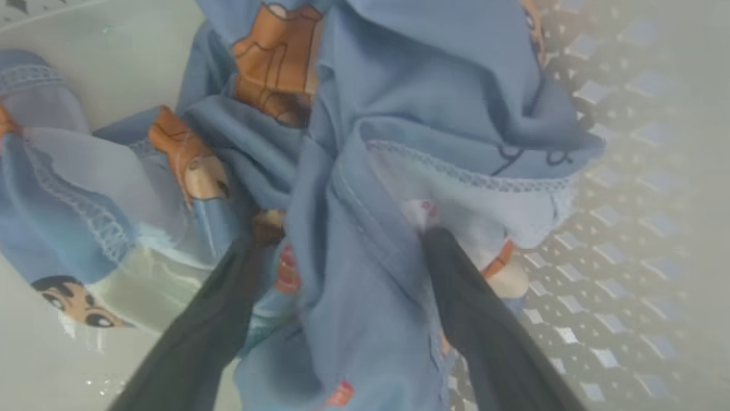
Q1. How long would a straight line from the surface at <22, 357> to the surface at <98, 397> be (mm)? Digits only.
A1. 41

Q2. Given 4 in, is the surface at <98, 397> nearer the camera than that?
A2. nope

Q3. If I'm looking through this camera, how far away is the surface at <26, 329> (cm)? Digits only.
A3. 17.8

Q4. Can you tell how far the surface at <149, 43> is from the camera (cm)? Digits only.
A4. 14.9

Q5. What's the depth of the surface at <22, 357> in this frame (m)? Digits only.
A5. 0.174

